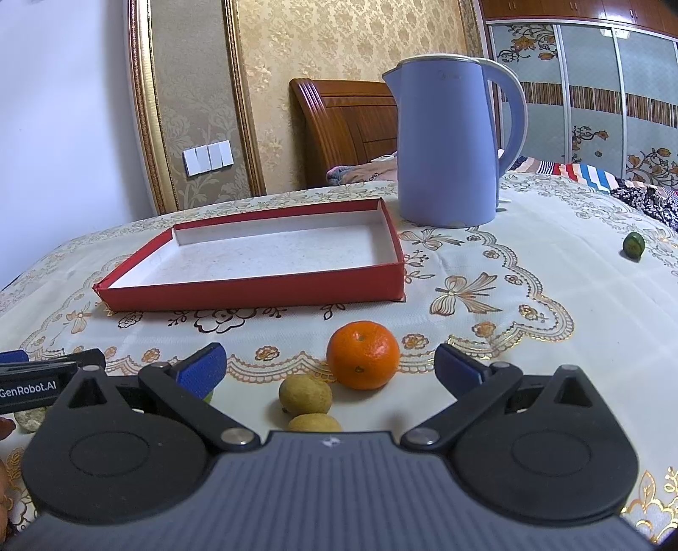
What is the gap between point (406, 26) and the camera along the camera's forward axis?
61.96 inches

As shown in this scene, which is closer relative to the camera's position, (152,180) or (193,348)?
(193,348)

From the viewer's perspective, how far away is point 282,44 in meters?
1.092

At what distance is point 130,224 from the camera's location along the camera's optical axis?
687 mm

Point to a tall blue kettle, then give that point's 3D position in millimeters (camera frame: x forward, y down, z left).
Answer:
[449, 144], at (365, -159, -153)

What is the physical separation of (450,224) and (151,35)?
3.534 feet

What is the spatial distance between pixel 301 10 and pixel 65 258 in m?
1.371

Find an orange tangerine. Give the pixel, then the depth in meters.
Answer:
(363, 354), 0.176 meters

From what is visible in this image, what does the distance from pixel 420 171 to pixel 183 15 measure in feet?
3.455

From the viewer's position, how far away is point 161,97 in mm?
816

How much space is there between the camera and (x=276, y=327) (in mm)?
254

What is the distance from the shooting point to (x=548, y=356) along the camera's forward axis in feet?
0.571

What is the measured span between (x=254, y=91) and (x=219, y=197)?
0.454m

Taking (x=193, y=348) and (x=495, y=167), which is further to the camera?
(x=495, y=167)

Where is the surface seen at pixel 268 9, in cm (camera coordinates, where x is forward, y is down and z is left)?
(99.2, -110.2, 26.0)

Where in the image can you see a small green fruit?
[633,245]

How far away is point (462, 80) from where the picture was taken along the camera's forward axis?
32.8 centimetres

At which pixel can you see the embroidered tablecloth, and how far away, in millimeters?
[508, 297], 241 millimeters

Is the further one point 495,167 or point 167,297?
point 495,167

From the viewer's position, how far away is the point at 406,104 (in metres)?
0.382

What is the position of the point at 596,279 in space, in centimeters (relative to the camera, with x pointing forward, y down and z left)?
(23.7, 1.2, -27.3)
